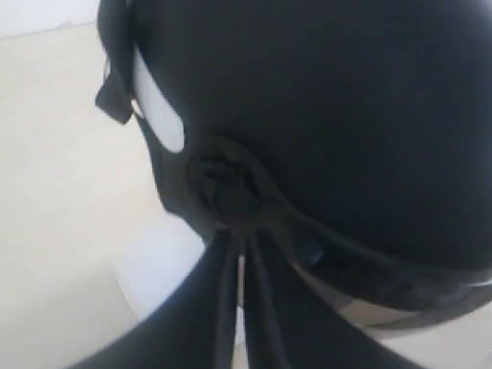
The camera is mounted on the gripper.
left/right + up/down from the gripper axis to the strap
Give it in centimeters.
left: 5.8, up: 4.6

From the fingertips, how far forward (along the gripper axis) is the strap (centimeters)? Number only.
11.3

